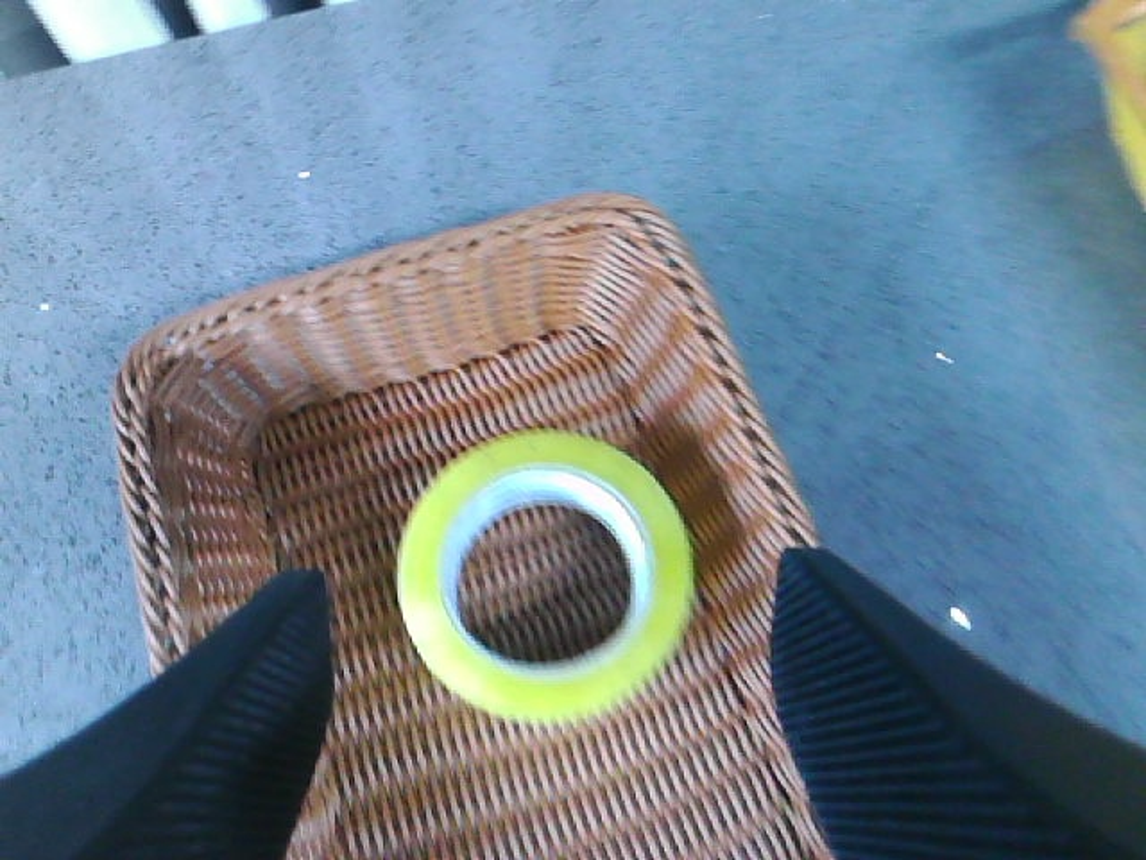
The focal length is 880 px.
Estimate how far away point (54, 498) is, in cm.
41.0
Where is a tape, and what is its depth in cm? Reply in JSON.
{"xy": [534, 466], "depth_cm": 35.8}
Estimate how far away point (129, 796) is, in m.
0.067
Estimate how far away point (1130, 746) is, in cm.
6.9
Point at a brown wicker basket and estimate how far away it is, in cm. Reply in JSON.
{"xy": [289, 416], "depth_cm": 41.3}
